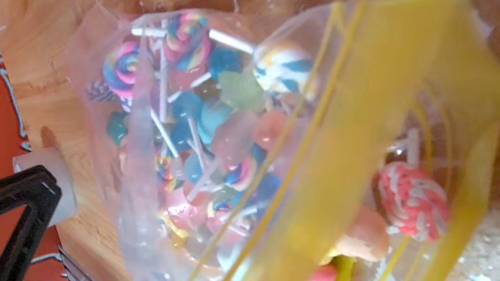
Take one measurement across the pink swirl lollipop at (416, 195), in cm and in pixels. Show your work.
True size: about 1.7 cm
Endpoints: (392, 223), (432, 179)
Size in the image = sqrt((432 - 392)^2 + (223 - 179)^2) = 59 px
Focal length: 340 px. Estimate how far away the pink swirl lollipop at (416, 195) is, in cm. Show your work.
Depth = focal length * true size / size in the image = 340 * 1.7 / 59 = 9.8 cm
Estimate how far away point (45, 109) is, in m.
0.420
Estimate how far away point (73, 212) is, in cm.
44.7
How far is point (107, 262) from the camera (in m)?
0.415
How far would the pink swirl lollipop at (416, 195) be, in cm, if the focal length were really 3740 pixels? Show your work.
Depth = focal length * true size / size in the image = 3740 * 1.7 / 59 = 107.8 cm
